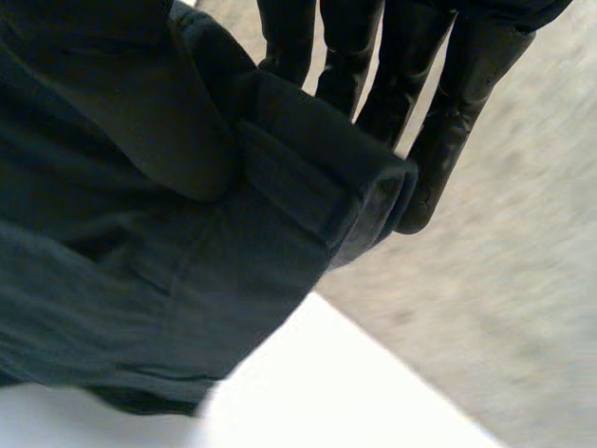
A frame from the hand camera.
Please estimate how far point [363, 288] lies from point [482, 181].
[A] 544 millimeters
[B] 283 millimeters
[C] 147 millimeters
B

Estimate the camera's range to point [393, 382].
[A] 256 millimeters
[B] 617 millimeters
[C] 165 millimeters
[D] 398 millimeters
B

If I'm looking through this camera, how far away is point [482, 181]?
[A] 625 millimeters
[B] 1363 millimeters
A

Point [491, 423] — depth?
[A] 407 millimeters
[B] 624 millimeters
B

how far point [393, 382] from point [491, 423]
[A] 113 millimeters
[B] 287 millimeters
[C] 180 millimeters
C

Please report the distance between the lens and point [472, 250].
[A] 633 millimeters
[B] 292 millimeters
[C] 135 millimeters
A

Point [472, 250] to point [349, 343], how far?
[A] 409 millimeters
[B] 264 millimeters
B

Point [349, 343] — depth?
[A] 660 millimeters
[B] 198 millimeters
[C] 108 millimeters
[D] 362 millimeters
A

